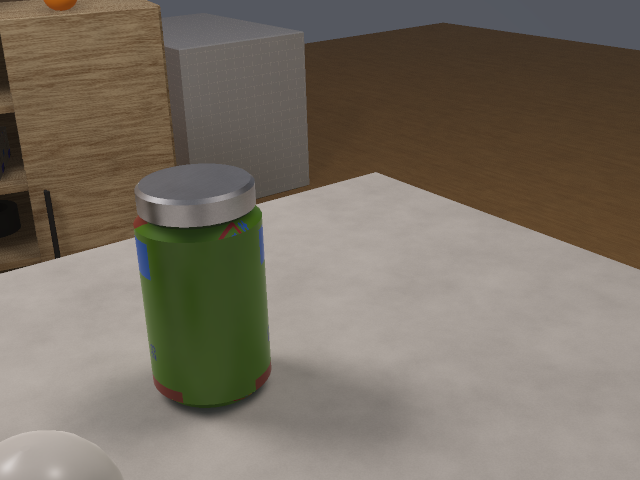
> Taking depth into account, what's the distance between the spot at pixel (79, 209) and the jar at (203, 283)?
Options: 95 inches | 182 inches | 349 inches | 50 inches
50 inches
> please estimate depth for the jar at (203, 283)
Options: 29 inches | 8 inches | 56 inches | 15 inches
15 inches
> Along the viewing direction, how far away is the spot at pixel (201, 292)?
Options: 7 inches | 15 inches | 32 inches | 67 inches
15 inches
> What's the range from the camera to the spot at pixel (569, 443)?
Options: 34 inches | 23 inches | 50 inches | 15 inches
15 inches
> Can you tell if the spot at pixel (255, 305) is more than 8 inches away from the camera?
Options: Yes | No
Yes
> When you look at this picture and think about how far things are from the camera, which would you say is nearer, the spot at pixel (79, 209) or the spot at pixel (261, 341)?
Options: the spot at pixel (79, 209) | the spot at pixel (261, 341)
the spot at pixel (261, 341)
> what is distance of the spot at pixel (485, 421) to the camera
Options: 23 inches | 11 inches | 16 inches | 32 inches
16 inches
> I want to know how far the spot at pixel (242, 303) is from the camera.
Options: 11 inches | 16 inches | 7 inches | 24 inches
16 inches
